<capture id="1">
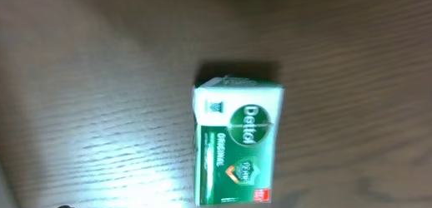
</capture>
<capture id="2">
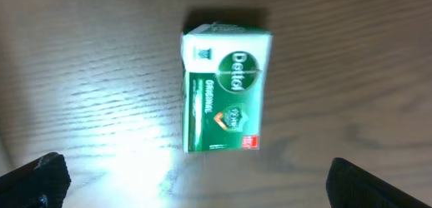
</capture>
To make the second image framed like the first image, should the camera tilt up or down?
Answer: Up.
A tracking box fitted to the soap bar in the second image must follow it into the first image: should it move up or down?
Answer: Down.
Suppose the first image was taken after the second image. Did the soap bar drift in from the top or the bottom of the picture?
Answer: The top.
